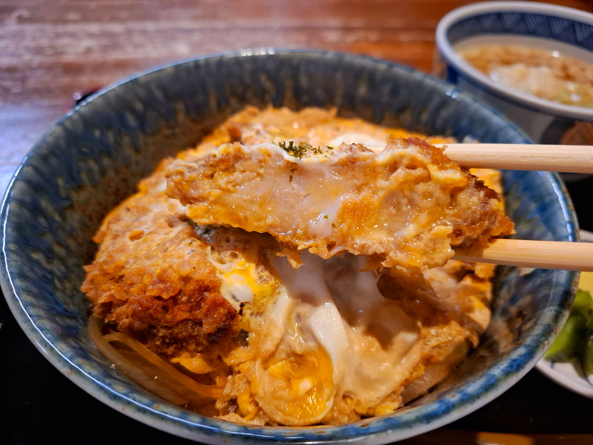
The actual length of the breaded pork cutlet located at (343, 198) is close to 88 millimeters.
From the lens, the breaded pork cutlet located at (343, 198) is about 138 millimeters away.
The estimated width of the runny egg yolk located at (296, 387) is 21 millimeters.
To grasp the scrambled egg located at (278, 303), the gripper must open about 113 millimeters.
